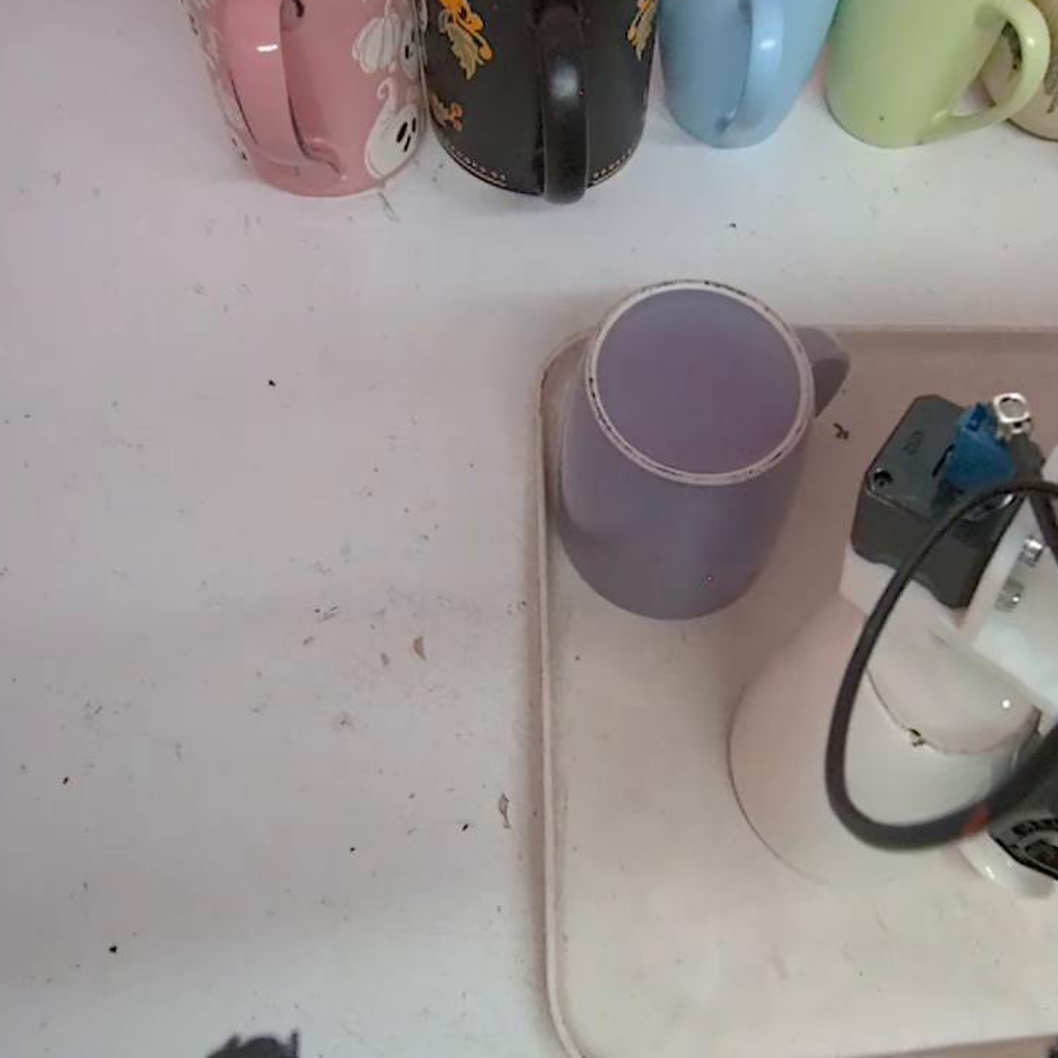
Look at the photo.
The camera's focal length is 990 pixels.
- right or left: where does the light green mug near x=904, y=44 have to go to get to the purple mug near x=699, y=386?
A) right B) left
- B
- Based on the image, is the purple mug near x=699, y=386 more than 3.1 cm across?
A) Yes B) No
- A
- If the light green mug near x=904, y=44 were slid to the pale tray near x=737, y=978, which way would it move in the image, down or up?
A) down B) up
- A
- The spot occupied by the purple mug near x=699, y=386 is where the pale tray near x=737, y=978 needs to end up; what move in the camera's left/right, up/down and forward/back directions gets it there?
A) left by 1 cm, then down by 18 cm, then back by 1 cm B) left by 1 cm, then up by 18 cm, then back by 1 cm
- B
